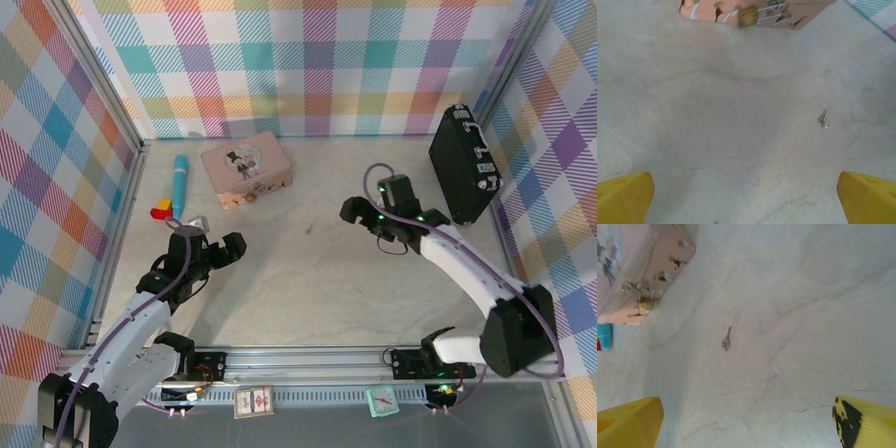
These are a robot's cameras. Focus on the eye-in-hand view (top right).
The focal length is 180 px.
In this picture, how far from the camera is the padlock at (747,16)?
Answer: 25.0 cm.
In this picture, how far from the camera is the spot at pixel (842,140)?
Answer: 33.7 cm.
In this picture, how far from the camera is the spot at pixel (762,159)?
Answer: 24.4 cm.
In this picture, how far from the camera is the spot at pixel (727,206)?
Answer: 20.6 cm.
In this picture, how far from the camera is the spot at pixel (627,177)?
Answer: 8.2 cm.
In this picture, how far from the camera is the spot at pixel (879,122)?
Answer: 42.1 cm.
